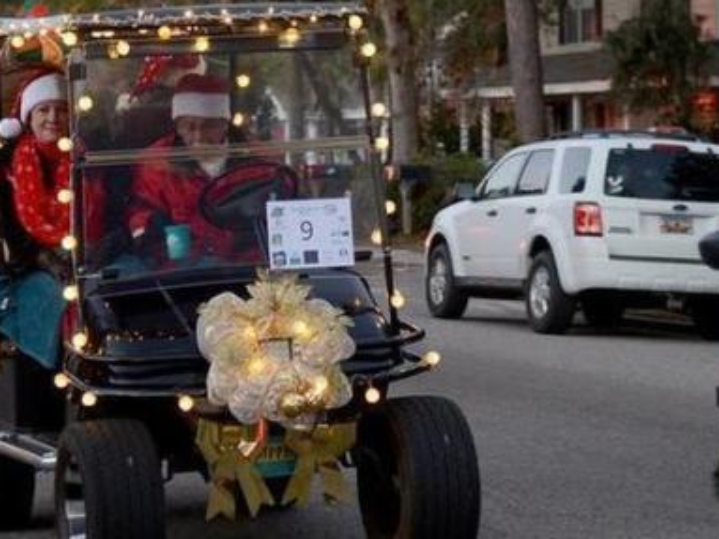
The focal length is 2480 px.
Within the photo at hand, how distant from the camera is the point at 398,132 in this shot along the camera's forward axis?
173ft

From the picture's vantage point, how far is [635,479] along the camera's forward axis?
13015 mm

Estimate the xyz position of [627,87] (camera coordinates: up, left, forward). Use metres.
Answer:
(3.18, -4.68, 43.60)

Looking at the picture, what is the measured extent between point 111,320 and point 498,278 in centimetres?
1463

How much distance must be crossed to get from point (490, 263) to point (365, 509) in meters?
14.3

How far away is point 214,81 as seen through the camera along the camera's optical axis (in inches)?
418

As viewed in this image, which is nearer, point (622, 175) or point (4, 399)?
point (4, 399)

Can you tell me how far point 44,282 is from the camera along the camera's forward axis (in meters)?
10.5

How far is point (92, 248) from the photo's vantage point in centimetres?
1028

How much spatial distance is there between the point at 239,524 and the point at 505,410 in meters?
5.20

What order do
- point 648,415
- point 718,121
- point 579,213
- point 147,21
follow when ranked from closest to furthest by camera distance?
1. point 147,21
2. point 648,415
3. point 579,213
4. point 718,121

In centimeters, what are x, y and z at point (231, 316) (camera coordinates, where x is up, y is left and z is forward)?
(-18, 49, 956)

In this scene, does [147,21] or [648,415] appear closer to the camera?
[147,21]

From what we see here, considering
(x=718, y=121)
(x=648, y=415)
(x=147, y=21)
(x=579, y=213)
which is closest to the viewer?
(x=147, y=21)

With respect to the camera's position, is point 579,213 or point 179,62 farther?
point 579,213

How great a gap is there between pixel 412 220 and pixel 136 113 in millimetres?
31570

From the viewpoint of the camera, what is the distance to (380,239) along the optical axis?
34.8ft

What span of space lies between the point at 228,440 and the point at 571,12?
1910 inches

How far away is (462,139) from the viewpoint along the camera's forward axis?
58469 millimetres

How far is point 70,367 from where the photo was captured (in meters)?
10.1

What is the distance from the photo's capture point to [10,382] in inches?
433

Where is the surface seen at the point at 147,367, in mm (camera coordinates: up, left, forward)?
(-386, 839, 9784)

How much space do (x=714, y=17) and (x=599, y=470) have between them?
41.2m
